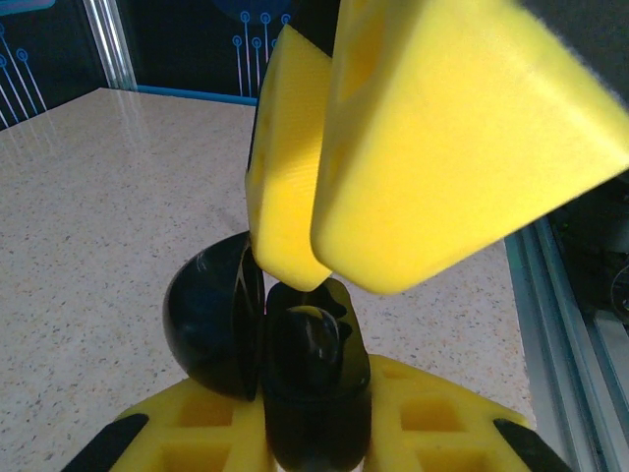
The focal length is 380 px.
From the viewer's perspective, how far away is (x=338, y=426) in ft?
0.203

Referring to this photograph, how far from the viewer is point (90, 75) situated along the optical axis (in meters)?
0.708

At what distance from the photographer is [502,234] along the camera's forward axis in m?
0.048

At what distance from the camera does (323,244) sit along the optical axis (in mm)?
50

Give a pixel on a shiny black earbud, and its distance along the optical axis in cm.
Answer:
(319, 334), 6.4 cm

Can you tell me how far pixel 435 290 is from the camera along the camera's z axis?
328mm

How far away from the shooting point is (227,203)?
0.428 m

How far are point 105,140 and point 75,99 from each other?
206 millimetres

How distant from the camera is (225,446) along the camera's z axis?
0.182 feet

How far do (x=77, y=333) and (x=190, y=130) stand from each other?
1.234 ft

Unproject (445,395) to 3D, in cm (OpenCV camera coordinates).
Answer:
(2.3, 2.8, 6.7)

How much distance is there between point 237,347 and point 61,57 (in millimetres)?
788

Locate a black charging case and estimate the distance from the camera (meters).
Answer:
(314,403), 0.061 meters

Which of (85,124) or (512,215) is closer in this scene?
(512,215)

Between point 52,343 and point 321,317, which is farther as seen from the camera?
point 52,343

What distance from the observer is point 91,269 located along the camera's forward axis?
13.37 inches

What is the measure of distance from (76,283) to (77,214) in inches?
4.40

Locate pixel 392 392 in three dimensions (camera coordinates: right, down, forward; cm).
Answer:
(1.4, 2.8, 6.8)

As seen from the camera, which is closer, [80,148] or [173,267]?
[173,267]
